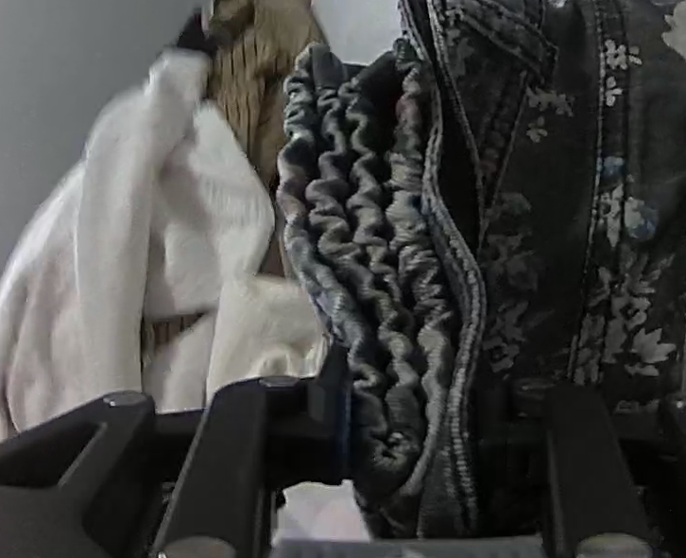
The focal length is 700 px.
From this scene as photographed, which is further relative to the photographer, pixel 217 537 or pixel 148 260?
pixel 148 260

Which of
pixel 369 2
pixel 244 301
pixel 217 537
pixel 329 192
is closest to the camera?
pixel 217 537

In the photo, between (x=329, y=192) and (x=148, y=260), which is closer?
(x=329, y=192)

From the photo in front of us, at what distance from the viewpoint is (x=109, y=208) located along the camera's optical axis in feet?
1.63

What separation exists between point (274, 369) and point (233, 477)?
1.231ft

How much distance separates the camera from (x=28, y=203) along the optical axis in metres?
1.56

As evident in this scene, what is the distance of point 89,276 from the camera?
48.2 cm

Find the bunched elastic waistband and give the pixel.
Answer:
(365,208)

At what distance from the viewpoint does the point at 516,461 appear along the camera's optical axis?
0.09 meters

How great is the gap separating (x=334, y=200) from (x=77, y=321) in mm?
418

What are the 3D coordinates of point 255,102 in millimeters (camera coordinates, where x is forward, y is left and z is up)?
(553, 72, 140)

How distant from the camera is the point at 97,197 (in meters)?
0.50

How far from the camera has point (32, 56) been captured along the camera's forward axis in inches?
61.73

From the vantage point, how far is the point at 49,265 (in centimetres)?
51.7

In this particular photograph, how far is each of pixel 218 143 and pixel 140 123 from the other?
6.6cm

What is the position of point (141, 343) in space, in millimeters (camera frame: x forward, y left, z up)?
(497, 146, -50)

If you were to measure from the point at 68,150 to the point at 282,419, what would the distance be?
1689mm

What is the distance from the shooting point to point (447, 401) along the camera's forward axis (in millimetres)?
100
